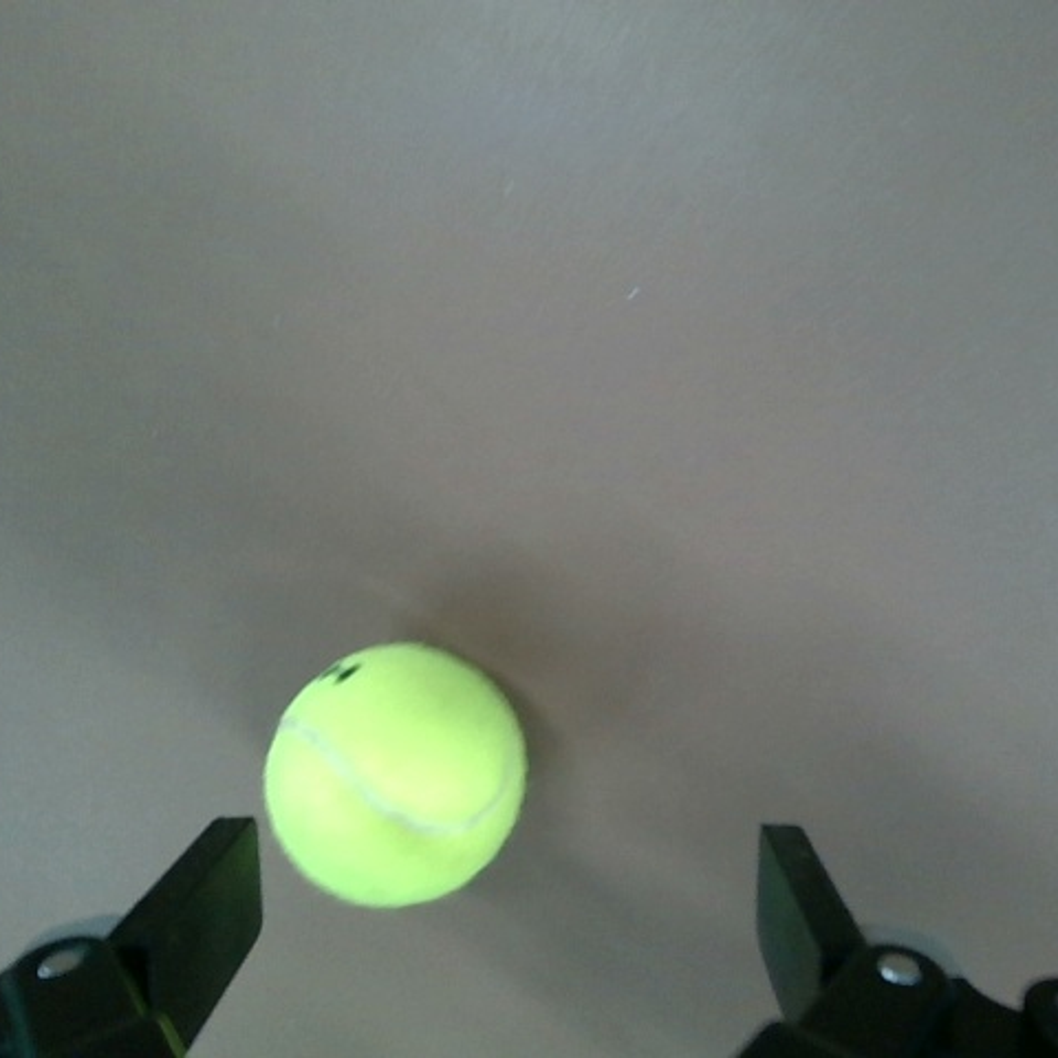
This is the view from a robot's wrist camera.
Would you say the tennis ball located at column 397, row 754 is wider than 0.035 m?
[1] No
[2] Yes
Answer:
[2]
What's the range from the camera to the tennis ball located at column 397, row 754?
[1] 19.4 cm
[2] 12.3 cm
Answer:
[1]
